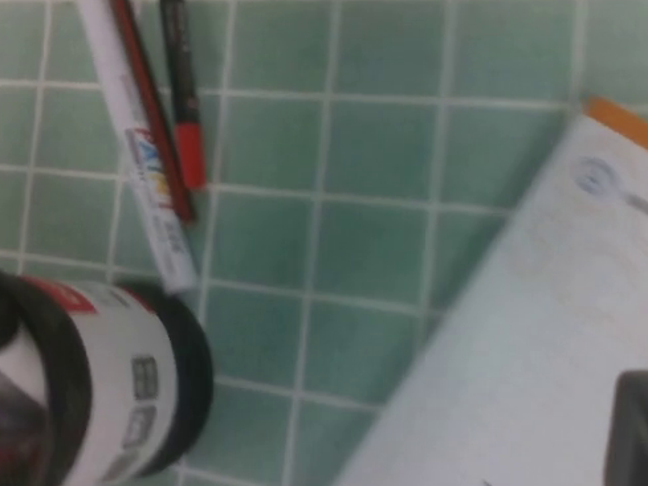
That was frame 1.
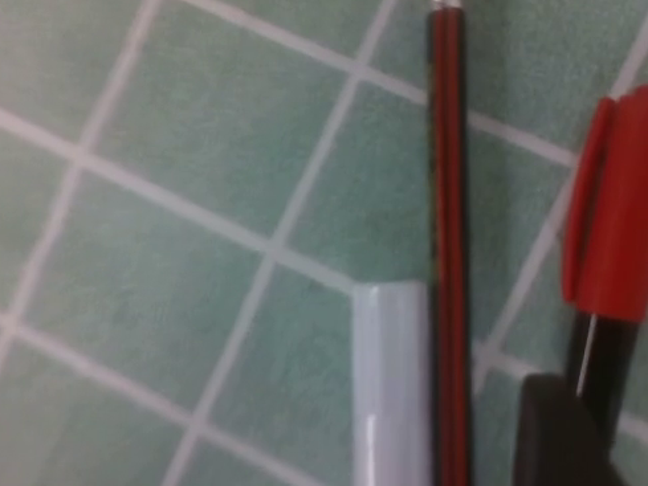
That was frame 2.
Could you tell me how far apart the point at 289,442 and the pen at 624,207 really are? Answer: 86mm
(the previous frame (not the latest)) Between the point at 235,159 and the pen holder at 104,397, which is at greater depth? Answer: The point at 235,159
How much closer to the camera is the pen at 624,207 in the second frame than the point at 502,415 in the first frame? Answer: 128mm
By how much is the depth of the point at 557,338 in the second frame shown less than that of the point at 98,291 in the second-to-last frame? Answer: 141mm
